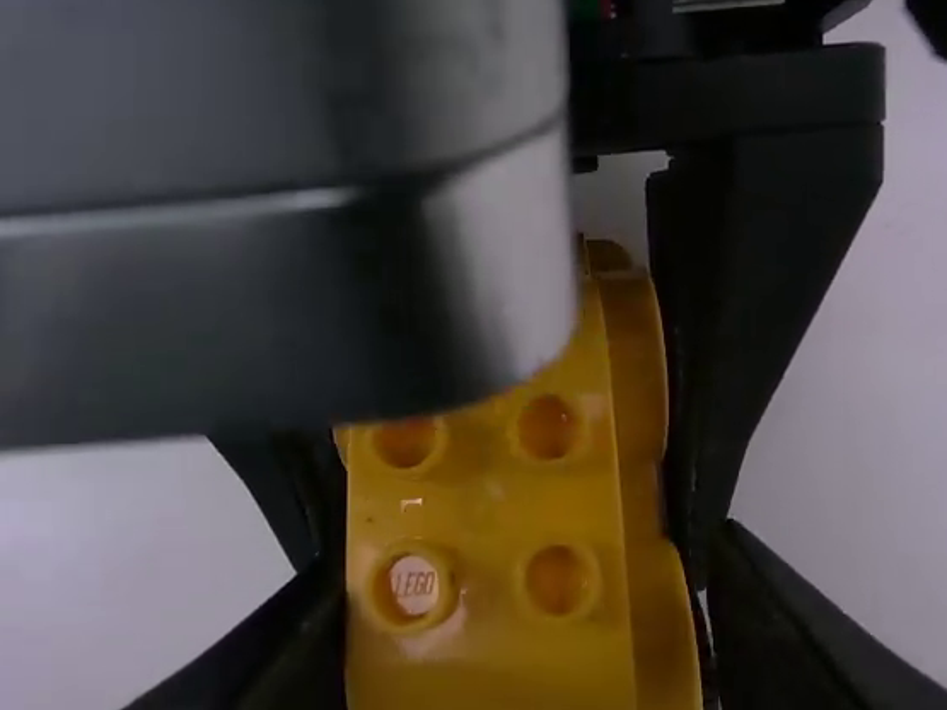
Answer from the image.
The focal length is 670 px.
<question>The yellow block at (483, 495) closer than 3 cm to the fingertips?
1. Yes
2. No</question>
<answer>1</answer>
